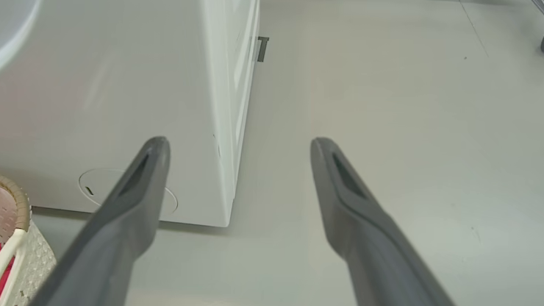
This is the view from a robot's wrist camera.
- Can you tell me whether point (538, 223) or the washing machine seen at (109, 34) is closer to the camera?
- The washing machine seen at (109, 34) is in front.
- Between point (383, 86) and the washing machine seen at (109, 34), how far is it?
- Around 0.535 metres, point to point.
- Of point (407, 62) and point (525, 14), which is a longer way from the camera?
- Point (525, 14), I'd say.
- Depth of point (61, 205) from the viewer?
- 0.424 metres, roughly.
